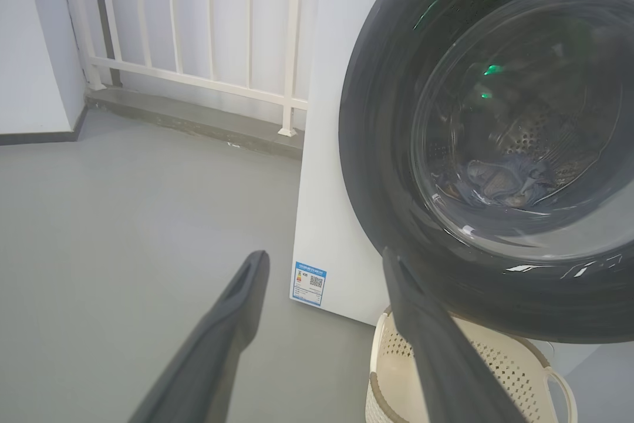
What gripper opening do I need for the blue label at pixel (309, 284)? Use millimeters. About 68 millimeters
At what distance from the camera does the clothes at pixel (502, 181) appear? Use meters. About 0.505 meters
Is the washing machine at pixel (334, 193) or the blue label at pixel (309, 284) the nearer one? The washing machine
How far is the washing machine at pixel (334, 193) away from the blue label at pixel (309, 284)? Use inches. About 8.9 inches
